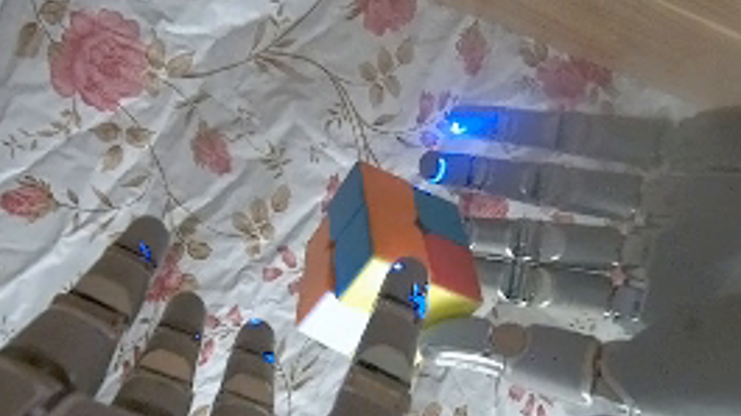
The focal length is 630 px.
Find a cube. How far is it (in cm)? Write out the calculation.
Location: (387, 221)
Endpoints: (303, 274), (463, 223)
Span in the image = sqrt((463 - 303)**2 + (274 - 223)**2) = 168 px
True span ~ 6.5 cm
Distance = focal length * true span / span in the image = 630 * 6.5 / 168 = 24.4 cm
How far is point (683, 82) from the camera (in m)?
0.638
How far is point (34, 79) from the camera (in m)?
0.535
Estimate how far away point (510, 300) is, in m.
0.275
